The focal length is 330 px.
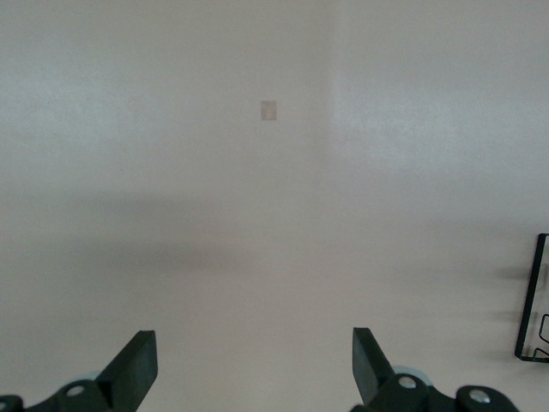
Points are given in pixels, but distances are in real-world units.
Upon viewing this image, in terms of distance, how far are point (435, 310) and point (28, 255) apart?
2.296 ft

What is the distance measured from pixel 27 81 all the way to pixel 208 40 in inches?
11.40

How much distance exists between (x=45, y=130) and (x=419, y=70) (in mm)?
595

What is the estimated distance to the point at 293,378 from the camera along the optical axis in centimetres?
59.2

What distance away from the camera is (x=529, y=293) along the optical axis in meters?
0.566

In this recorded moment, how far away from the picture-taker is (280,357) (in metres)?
0.585

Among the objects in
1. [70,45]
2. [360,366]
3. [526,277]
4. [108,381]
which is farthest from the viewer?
[526,277]

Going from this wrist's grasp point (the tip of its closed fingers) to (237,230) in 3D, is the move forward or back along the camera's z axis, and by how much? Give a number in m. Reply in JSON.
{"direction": "forward", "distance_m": 0.385}

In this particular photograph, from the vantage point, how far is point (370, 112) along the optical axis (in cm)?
51.8

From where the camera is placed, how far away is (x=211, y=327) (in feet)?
1.891

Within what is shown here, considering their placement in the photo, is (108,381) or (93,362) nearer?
(108,381)

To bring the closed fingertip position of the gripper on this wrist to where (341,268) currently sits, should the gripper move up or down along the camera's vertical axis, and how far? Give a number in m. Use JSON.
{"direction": "down", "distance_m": 0.036}

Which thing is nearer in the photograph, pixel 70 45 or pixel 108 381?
pixel 108 381

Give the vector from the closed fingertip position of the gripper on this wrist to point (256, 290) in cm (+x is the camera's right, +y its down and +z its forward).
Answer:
(-2.6, 7.5, 40.1)

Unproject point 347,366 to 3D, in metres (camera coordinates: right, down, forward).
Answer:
(0.126, 0.278, 0.588)

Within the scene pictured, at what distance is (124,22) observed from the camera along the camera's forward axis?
0.497m

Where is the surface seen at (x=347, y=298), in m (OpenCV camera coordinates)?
(0.121, 0.151, 0.568)

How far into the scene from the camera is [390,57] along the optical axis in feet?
1.657

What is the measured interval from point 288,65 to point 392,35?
6.43 inches

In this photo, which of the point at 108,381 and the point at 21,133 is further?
the point at 21,133

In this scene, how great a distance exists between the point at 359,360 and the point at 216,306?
46.8 centimetres

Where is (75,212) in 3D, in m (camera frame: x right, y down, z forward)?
(-0.332, 0.004, 0.544)

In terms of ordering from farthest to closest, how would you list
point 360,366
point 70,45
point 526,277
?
point 526,277 → point 70,45 → point 360,366

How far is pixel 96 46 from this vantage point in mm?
503

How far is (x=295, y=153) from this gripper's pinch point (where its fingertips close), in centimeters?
39.7

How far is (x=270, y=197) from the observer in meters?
0.540

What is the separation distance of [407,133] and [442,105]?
6.9 cm
